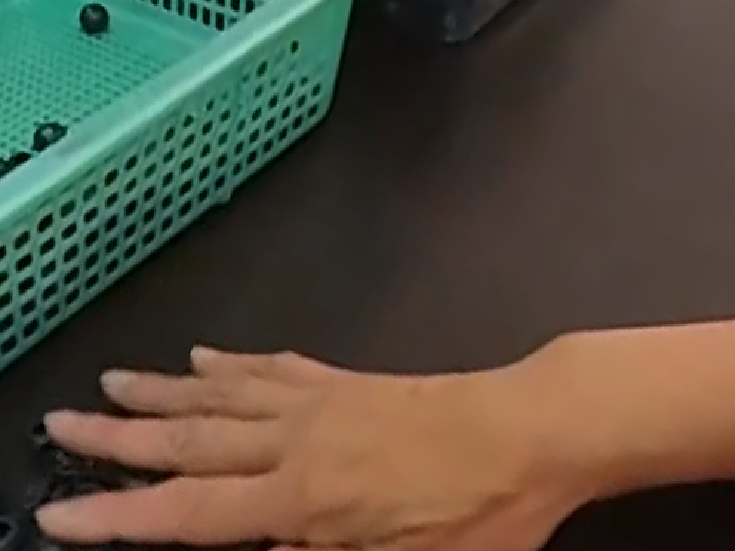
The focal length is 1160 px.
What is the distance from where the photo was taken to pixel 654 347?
371 mm

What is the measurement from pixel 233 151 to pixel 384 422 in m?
0.163

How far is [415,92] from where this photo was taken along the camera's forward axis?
0.599 meters

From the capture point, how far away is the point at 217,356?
0.429 meters

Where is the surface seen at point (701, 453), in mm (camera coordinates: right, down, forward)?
(100, 54, 358)

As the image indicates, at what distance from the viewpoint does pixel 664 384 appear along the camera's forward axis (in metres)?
0.360

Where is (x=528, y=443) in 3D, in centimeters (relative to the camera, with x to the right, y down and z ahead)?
(4.8, 5.1, 35.3)

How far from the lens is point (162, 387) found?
0.414 meters

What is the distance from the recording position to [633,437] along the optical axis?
35.4cm

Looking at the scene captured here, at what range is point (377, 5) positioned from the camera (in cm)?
61.1

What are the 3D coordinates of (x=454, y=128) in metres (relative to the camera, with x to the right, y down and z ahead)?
(0.044, -0.076, 0.604)

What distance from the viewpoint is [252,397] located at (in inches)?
15.68

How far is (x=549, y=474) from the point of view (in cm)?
35.1
